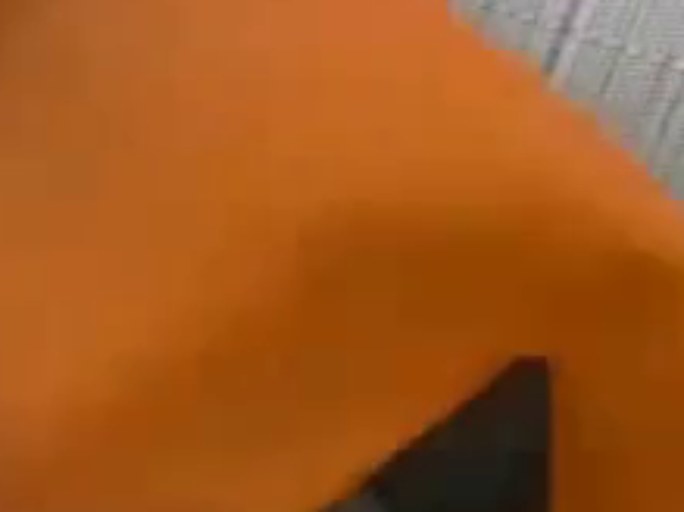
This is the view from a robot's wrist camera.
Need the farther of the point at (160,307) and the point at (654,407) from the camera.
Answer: The point at (160,307)
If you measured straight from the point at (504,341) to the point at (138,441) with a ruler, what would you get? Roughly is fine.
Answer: About 0.06 metres
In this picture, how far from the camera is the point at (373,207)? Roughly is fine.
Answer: About 0.15 metres
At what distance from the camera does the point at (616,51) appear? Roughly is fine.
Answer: About 0.16 metres
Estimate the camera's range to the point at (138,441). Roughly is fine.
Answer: About 0.16 metres
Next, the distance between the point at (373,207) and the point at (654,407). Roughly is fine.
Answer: About 0.05 metres
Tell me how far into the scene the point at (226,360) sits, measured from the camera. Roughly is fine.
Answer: About 0.16 metres
